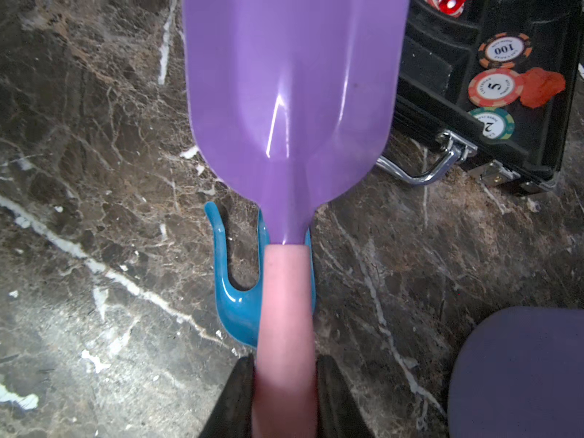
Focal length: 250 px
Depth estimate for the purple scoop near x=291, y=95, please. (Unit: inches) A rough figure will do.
roughly 4 in
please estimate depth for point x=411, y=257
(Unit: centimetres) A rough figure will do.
roughly 21 cm
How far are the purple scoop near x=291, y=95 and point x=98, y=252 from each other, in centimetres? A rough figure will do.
roughly 16 cm
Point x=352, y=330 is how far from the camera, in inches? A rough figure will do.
roughly 7 in
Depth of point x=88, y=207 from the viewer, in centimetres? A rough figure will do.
roughly 16 cm
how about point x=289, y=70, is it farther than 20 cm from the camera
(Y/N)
N
